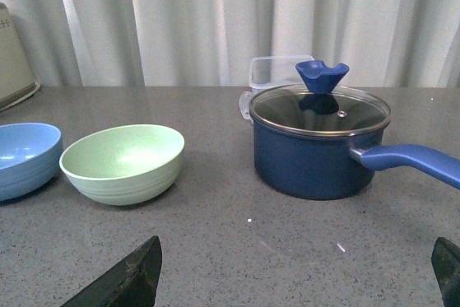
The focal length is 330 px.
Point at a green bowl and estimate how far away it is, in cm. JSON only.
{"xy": [124, 162], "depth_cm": 43.5}
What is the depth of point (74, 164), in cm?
37.3
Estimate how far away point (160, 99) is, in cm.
70.4
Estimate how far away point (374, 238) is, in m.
0.331
